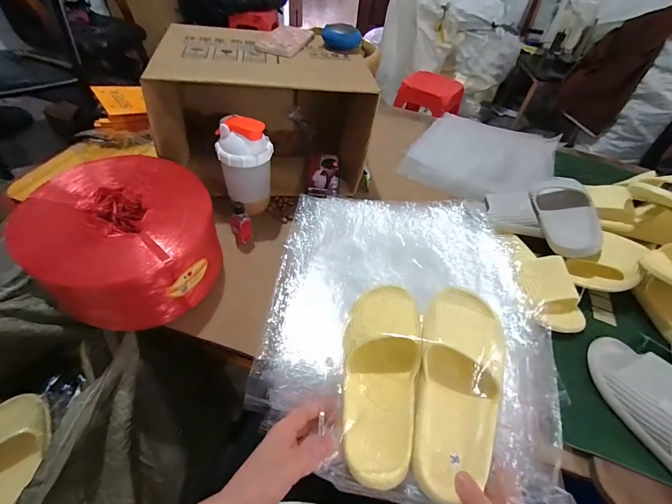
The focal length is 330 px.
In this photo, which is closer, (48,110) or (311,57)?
(311,57)

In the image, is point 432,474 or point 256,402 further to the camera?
point 256,402

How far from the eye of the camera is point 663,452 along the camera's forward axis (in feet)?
1.454

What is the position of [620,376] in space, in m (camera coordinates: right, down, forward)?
(0.419, 0.183, 0.489)

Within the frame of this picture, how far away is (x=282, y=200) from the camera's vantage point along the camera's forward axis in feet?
2.425

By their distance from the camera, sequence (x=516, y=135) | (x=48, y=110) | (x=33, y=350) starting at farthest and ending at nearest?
(x=48, y=110) → (x=516, y=135) → (x=33, y=350)

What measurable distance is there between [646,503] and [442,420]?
0.298 metres

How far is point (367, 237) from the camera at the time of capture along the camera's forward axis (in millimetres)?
638

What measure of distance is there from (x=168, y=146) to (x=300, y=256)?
1.166 feet

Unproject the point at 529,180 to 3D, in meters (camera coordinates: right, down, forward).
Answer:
(0.501, -0.185, 0.860)

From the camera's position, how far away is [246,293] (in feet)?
1.967

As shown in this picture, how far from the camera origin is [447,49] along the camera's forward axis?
2312mm

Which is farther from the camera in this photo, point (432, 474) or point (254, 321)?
point (254, 321)

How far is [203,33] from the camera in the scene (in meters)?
0.715

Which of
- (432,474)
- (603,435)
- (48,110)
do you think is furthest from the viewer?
(48,110)

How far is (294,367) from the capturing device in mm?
469

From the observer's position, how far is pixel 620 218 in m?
0.680

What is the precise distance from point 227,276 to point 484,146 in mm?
806

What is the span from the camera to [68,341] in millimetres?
696

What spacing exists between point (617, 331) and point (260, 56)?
82.5 centimetres

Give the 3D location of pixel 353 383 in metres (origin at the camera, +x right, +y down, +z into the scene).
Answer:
(0.023, 0.168, 0.425)

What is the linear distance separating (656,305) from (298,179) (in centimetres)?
75.9

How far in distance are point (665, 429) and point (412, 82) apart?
1906 millimetres
